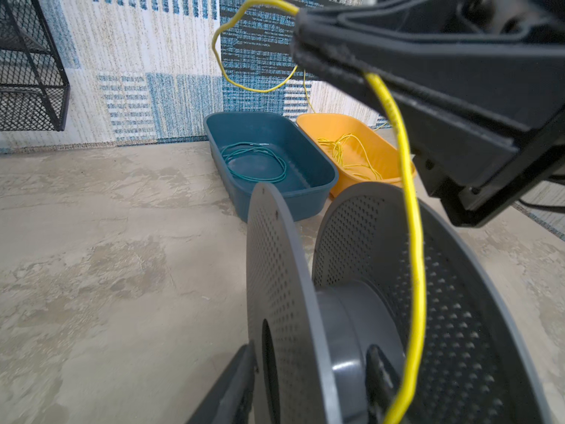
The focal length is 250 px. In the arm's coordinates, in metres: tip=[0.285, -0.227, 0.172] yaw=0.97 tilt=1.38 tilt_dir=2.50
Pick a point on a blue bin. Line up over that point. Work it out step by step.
Blue bin: at (311, 174)
Going straight down, the gripper lands: below the image
Offset right in the image ≈ 0.028 m
Offset up in the image ≈ 0.353 m
Image right, in the arm's axes = (cos(yaw), sin(yaw)) = (cos(0.97), sin(0.97)) = (0.565, 0.825)
Image up, in the arm's axes = (-sin(yaw), cos(yaw)) = (-0.825, 0.565)
Move = offset right × image right + offset up × image up = 0.028 × (0.565, 0.825) + 0.353 × (-0.825, 0.565) = (-0.275, 0.223) m
Goal = tip + move = (0.285, -0.227) + (-0.275, 0.223) = (0.010, -0.004) m
Distance to move = √((-0.275)² + 0.223²) = 0.354 m
Lined up already (within 0.02 m)? 0.354 ≥ 0.02, so no
